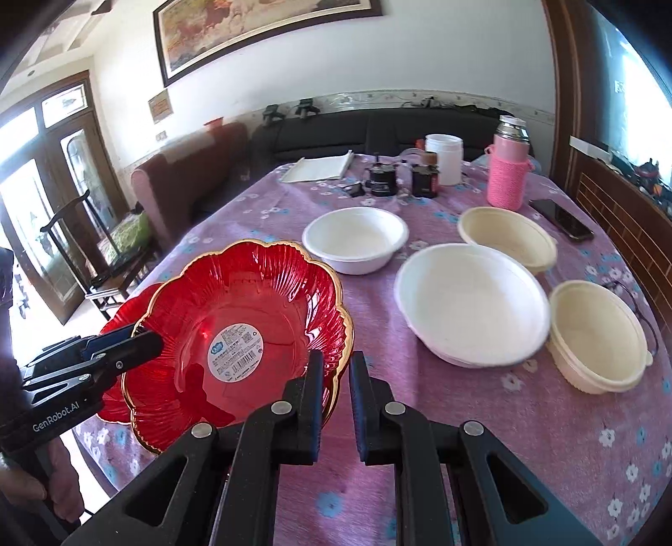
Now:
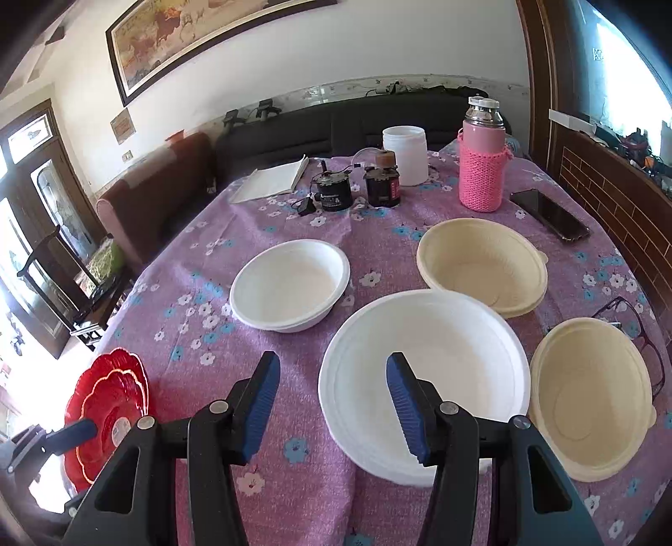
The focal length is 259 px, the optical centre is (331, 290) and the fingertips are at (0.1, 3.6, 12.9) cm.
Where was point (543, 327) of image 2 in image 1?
[553, 287]
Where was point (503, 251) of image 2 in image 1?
[523, 237]
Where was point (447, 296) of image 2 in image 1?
[485, 249]
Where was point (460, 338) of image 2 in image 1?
[494, 281]
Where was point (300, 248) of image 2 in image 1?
[363, 212]
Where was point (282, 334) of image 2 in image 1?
[346, 275]
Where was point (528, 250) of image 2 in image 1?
[542, 235]
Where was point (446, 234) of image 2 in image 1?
[479, 216]
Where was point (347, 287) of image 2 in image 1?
[404, 244]
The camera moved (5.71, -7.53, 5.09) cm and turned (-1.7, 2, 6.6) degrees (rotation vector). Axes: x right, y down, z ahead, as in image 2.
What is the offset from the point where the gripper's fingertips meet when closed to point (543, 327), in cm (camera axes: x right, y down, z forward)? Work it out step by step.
Same point in image 1: (553, 287)
Lens distortion: too large to triangulate
Estimated depth ≈ 20.3 cm
Right of the camera ≈ 22.5 cm
Down from the camera ≈ 4.0 cm
Offset = (right, down, depth) - fingertips = (22.5, 4.0, 20.3) - (0.1, 3.6, 12.9) = (22.4, 0.4, 7.4) cm
Between the fingers? no
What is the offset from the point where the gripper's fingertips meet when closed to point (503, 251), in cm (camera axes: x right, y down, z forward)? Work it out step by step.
Same point in image 1: (523, 237)
Lens distortion: too large to triangulate
Estimated depth ≈ 25.7 cm
Right of the camera ≈ 20.6 cm
Down from the camera ≈ -4.6 cm
Offset = (right, down, depth) - fingertips = (20.6, -4.6, 25.7) - (0.1, 3.6, 12.9) = (20.5, -8.2, 12.8) cm
Between the fingers? no
